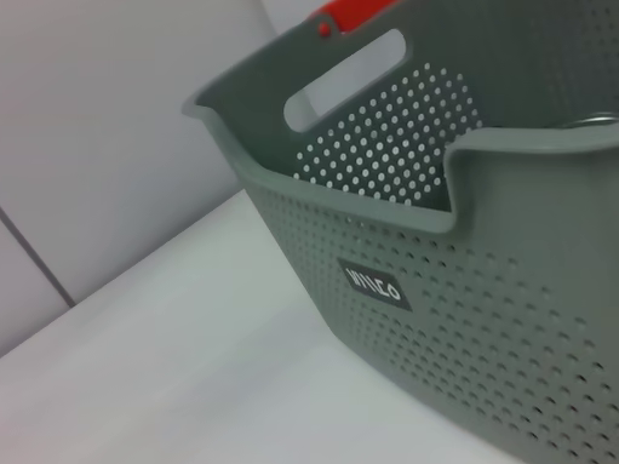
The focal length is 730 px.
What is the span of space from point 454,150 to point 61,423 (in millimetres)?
504

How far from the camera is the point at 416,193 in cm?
56.8

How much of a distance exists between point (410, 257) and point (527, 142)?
0.114 metres

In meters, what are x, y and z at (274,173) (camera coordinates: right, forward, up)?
(-0.018, 0.384, 0.030)

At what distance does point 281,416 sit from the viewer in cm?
48.1

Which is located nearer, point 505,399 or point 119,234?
point 505,399

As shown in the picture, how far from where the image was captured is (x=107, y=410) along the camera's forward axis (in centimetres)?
59.7

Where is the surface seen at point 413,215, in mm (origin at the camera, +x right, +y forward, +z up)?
(39, 277, 6)

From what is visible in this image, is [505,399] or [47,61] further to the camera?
[47,61]

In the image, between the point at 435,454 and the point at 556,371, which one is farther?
the point at 435,454

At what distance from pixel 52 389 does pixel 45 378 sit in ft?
0.097

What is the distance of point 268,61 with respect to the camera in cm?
49.7

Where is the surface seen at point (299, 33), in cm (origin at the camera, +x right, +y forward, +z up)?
(-0.7, 50.8, 13.6)

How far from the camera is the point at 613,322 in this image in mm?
227

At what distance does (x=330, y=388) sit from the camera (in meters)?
0.482

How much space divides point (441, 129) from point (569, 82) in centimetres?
9.6

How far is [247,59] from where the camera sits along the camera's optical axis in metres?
0.490

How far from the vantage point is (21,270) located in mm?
824

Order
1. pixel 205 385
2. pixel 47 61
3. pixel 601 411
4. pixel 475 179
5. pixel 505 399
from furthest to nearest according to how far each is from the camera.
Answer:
pixel 47 61, pixel 205 385, pixel 505 399, pixel 601 411, pixel 475 179

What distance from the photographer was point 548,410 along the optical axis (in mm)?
296

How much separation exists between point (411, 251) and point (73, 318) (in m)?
0.581

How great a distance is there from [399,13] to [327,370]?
0.849 feet

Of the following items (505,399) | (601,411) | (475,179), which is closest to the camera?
(475,179)
